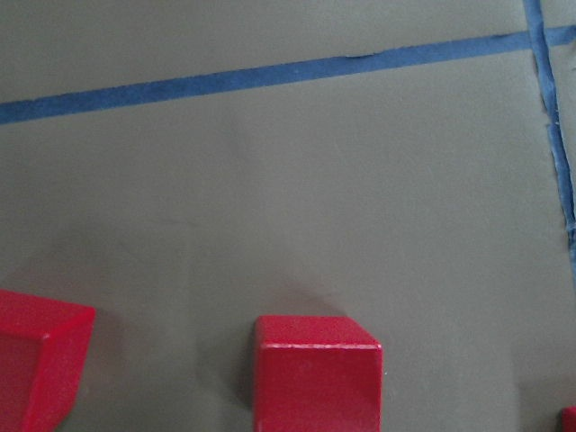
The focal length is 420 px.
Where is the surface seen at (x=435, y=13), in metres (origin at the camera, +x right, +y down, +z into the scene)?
(0.077, -0.108, 0.221)

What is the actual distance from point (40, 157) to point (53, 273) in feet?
0.18

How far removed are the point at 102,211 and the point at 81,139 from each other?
35mm

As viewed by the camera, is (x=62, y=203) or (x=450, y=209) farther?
(x=450, y=209)

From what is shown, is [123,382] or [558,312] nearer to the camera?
[123,382]

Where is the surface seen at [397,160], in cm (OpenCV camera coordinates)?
(5.6, -3.0, 21.7)

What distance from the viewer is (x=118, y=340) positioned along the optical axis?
0.655ft

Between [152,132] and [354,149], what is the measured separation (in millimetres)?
100

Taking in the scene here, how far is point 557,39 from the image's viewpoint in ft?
0.75

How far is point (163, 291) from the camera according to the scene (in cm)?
20.2

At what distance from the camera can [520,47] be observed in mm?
225

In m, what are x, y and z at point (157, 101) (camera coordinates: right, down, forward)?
(-0.064, -0.057, 0.204)

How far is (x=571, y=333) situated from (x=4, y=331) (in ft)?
0.87

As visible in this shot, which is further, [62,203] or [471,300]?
[471,300]

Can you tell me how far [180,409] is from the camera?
0.20 metres

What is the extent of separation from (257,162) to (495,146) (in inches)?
4.98

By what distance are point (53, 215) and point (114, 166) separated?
3.7cm

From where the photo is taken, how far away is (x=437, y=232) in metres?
0.22

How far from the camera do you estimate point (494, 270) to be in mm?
221

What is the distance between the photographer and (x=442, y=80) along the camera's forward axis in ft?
0.72

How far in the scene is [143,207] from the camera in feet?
0.66
